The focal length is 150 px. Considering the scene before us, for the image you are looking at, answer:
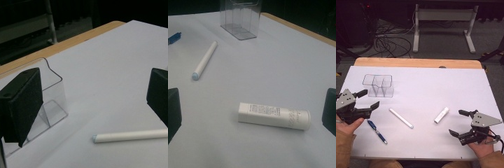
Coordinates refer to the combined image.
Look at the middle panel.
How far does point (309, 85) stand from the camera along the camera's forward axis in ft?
0.940

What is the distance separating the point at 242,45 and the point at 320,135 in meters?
0.266

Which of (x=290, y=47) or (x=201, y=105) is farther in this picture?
(x=290, y=47)

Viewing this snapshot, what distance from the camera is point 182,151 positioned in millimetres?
160

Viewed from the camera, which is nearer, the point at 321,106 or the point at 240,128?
the point at 240,128

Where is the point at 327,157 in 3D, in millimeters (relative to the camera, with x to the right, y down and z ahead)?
(85, 83, 182)

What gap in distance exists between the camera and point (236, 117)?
0.678 ft

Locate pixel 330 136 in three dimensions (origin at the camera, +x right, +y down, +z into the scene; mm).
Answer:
(100, 67, 205)

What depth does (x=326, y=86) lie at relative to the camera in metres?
0.291

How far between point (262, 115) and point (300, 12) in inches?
62.65

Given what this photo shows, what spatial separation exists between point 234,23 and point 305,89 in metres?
0.257

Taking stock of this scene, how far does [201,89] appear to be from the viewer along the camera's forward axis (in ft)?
0.792

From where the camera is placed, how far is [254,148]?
0.176 meters

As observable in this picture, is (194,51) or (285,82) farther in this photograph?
(194,51)

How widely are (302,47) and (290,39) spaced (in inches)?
2.04

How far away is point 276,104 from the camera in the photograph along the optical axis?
0.237 metres

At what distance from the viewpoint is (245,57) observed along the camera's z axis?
338 mm
